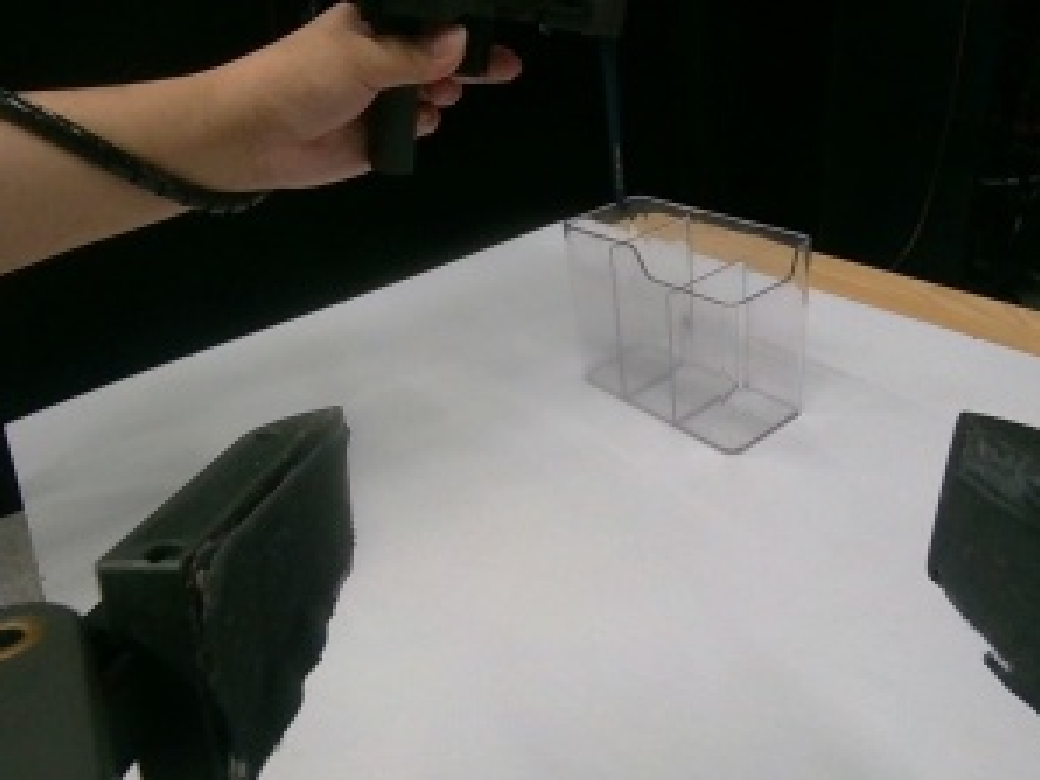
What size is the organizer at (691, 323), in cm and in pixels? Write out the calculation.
Physical span: about 12.1 cm
Edge pixels: (677, 425), (689, 209)
Span in pixels = sqrt((689 - 677)^2 + (425 - 209)^2) = 216 px
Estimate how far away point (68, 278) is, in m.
1.165
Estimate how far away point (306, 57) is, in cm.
35.9
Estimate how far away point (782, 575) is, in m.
0.323
